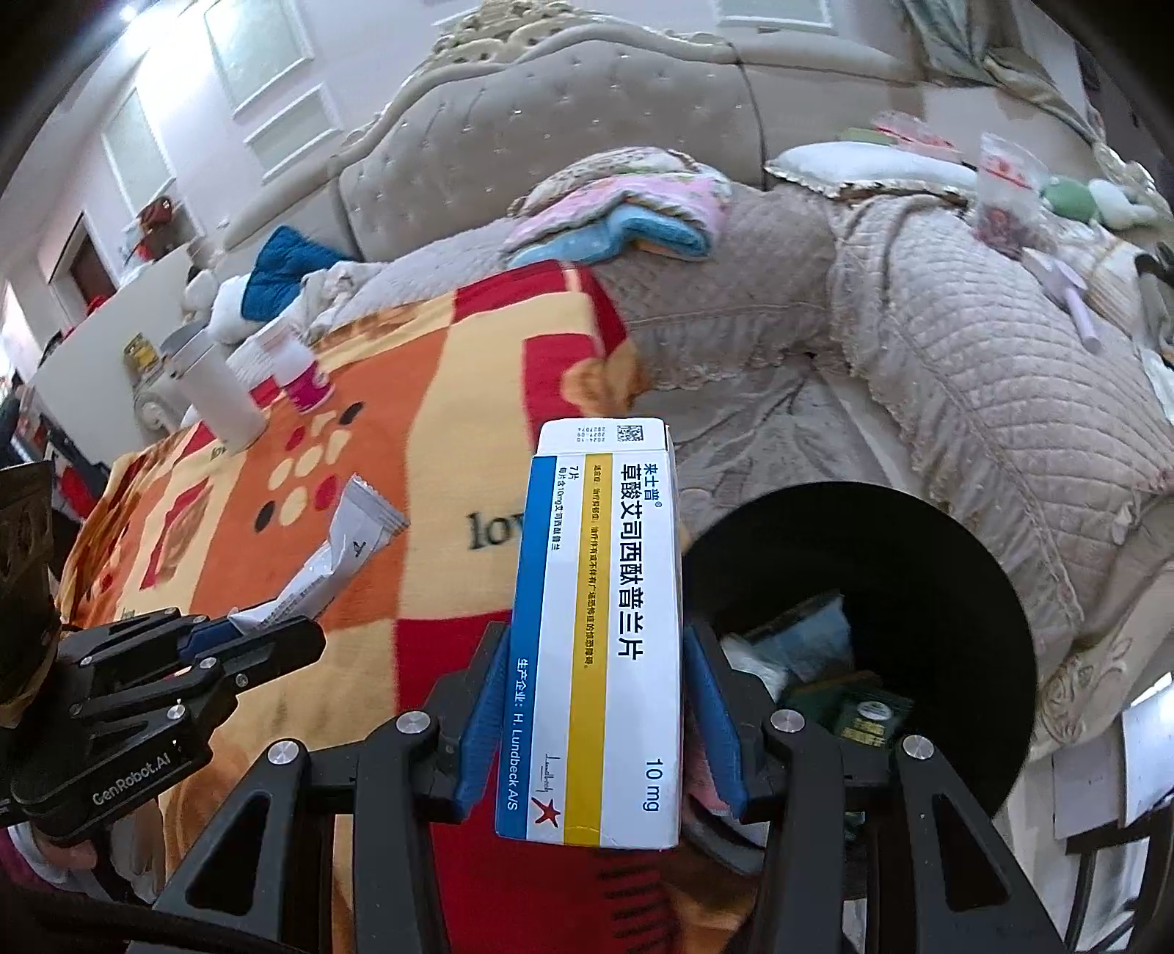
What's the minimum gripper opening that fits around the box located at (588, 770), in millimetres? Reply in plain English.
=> The real-world width of the box located at (588, 770) is close to 43 millimetres.
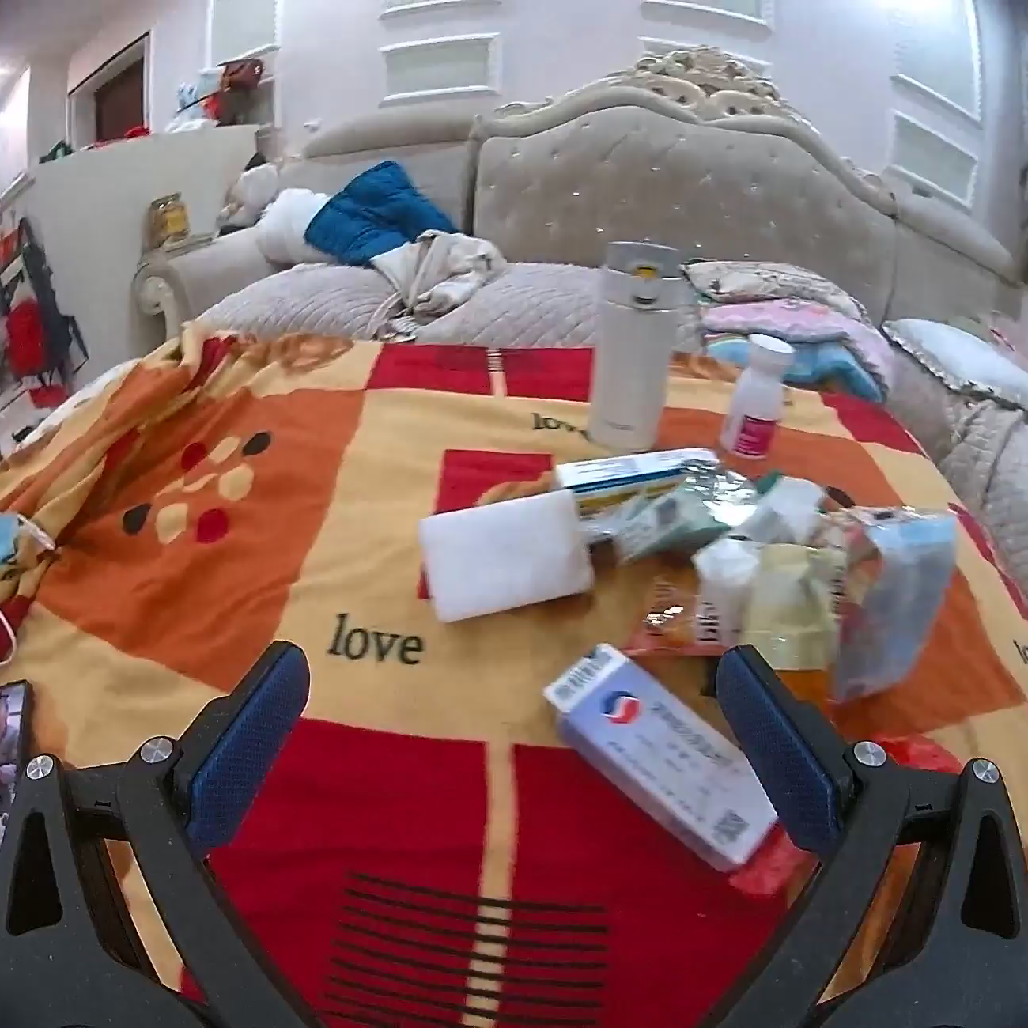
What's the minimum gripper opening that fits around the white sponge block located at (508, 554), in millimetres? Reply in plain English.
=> The real-world width of the white sponge block located at (508, 554) is close to 56 millimetres.
